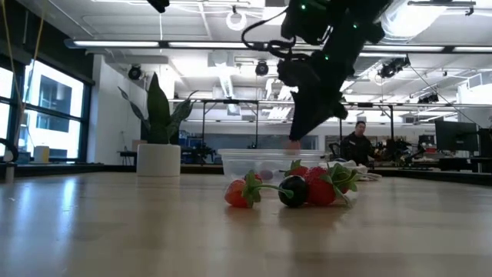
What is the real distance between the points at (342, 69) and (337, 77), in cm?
1.4
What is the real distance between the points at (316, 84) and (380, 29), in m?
0.149
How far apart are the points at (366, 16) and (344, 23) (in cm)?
4.8
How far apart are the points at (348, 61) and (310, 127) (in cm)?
11.5
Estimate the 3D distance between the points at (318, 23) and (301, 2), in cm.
4.2
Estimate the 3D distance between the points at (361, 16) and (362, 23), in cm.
3.5
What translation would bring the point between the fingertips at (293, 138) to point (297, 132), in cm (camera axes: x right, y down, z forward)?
0.5, -1.0, -1.2
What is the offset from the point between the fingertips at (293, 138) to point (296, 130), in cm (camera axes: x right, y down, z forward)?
0.3, -1.4, -1.0
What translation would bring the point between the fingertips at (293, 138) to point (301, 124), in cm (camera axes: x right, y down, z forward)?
1.0, -2.4, -1.8
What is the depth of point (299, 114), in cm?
41.5
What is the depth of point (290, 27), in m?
0.406
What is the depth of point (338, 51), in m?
0.383
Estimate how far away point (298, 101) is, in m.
0.411
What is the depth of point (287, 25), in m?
0.406
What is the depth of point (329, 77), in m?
0.387
